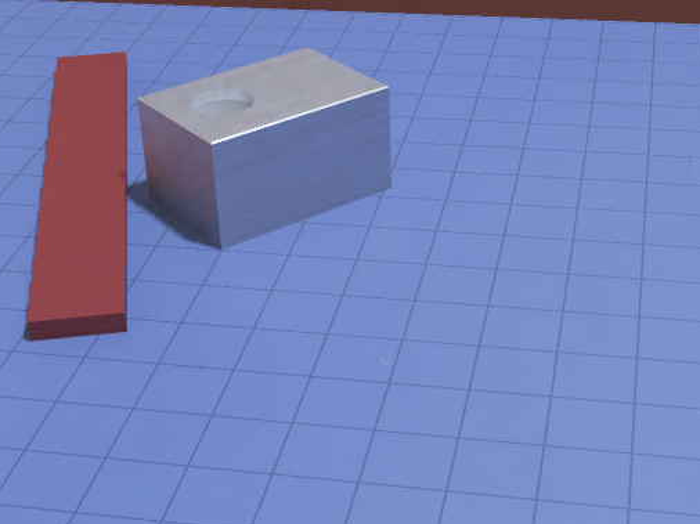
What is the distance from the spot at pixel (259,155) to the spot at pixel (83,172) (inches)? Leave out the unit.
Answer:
3
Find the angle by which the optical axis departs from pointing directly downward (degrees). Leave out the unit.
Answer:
60
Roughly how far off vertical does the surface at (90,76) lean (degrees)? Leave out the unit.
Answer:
90
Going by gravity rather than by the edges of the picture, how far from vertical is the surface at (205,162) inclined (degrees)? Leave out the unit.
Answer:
0
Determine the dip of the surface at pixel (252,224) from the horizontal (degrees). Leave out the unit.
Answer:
90
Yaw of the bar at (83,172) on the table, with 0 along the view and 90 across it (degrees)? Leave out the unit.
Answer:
6
